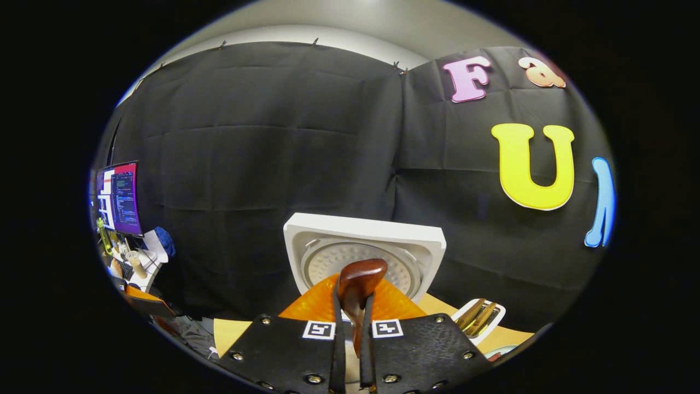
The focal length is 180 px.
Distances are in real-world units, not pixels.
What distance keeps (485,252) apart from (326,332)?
581 mm

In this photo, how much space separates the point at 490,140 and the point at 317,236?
1.928 ft

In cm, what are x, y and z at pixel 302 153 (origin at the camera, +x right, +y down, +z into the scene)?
(-19.7, -21.9, 67.7)

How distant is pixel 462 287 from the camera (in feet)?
1.471

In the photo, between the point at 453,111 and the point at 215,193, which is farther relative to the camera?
the point at 215,193

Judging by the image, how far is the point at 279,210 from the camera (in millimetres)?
684

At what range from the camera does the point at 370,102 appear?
2.163 ft

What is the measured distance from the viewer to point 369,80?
25.01 inches

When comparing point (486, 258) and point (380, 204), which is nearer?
point (486, 258)

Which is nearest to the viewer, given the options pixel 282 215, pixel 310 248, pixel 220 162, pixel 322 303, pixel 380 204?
pixel 322 303

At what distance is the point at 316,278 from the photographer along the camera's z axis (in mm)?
189

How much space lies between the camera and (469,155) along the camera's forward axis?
44.4 cm

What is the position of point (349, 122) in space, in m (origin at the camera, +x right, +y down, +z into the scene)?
(-0.002, -0.395, 0.712)

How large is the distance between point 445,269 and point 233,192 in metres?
0.846

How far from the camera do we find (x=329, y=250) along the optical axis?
0.173 metres

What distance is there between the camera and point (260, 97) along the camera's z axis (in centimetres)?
53.2

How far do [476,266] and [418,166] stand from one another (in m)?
0.480

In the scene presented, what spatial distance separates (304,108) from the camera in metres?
0.627

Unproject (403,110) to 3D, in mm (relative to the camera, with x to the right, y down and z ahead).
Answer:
(229, -440, 644)

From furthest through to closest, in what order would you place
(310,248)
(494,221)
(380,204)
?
(380,204), (494,221), (310,248)

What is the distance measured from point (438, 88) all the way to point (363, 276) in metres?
0.716

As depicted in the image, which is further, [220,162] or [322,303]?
[220,162]

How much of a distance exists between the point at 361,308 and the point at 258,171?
674 mm
